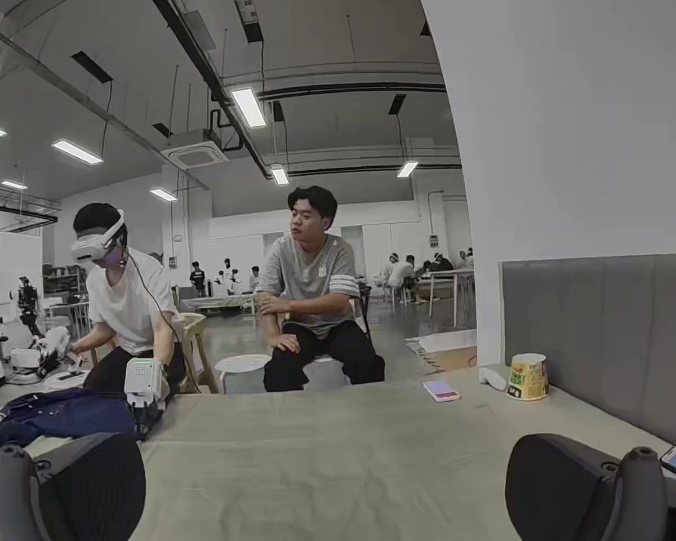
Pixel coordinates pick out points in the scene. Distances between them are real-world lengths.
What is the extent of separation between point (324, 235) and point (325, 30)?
5.190 m

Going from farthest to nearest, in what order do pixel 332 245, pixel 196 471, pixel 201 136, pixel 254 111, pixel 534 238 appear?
1. pixel 201 136
2. pixel 254 111
3. pixel 332 245
4. pixel 534 238
5. pixel 196 471

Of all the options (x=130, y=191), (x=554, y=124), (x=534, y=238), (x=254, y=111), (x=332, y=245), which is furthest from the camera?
(x=130, y=191)

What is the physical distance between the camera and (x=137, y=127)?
624.1 centimetres

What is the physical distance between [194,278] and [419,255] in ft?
18.917

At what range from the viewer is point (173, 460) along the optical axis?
0.564m

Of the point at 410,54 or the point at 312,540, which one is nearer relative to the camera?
the point at 312,540

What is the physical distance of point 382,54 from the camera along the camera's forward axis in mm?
5337

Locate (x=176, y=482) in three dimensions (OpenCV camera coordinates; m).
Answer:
(-0.316, 0.414, 0.483)

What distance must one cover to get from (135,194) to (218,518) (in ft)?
31.850

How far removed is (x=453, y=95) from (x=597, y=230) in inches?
46.90

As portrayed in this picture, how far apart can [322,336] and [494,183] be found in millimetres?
1062

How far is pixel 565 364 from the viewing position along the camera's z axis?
28.90 inches

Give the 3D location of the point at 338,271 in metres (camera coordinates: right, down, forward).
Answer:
(0.004, 0.006, 1.535)

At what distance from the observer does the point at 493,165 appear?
1.251 metres

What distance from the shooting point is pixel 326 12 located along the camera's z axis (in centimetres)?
432.4

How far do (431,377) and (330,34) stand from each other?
5.984 m

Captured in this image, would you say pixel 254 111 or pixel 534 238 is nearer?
pixel 534 238

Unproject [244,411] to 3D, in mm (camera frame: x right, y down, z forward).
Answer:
(-274, 413, 858)

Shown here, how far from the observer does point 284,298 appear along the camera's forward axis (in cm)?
153.3

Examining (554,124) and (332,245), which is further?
(332,245)

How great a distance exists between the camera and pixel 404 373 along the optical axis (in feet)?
8.428

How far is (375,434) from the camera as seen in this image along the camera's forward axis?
0.684 metres
